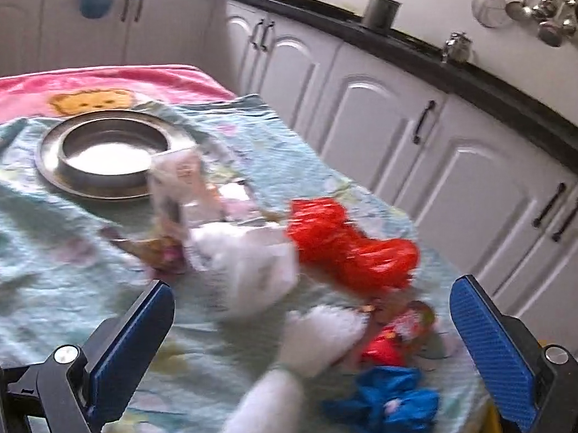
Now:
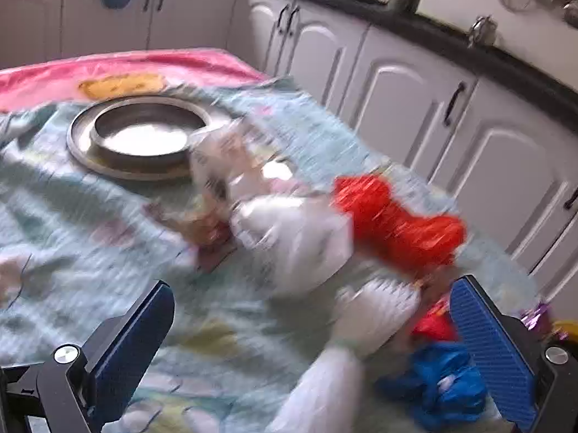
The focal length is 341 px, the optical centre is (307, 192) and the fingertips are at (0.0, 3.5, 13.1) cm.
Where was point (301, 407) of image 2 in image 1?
[245, 425]
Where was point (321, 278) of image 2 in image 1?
[267, 302]
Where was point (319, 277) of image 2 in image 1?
[264, 301]
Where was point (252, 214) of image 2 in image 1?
[202, 239]
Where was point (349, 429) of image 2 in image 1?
out of view
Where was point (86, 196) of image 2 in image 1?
[51, 215]
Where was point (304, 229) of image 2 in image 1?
[247, 256]
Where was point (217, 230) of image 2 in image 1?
[170, 253]
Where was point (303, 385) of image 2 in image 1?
[247, 405]
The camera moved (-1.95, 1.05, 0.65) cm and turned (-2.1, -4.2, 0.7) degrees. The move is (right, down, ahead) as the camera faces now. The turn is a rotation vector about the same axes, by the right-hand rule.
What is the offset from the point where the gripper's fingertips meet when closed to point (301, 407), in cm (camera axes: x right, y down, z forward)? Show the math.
Same point in image 1: (245, 425)
Lens distortion: too large to triangulate
Depth ≈ 15.1 cm
Right of the camera ≈ -0.3 cm
Down from the camera ≈ 11.2 cm
From the fingertips = (right, down, depth) - fingertips = (-0.3, 11.2, 15.1) - (0.0, 3.5, 13.1) = (-0.3, 7.7, 2.0) cm
Would closing now pinch that exact spot? no
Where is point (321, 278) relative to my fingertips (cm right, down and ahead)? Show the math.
Same point in image 1: (267, 302)
Lens distortion: too large to triangulate
Depth ≈ 22.0 cm
Right of the camera ≈ 0.9 cm
Down from the camera ≈ 5.7 cm
From the fingertips = (right, down, depth) - fingertips = (0.9, 5.7, 22.0) - (0.0, 3.5, 13.1) = (0.9, 2.2, 8.9) cm
Would closing now pinch that exact spot? no
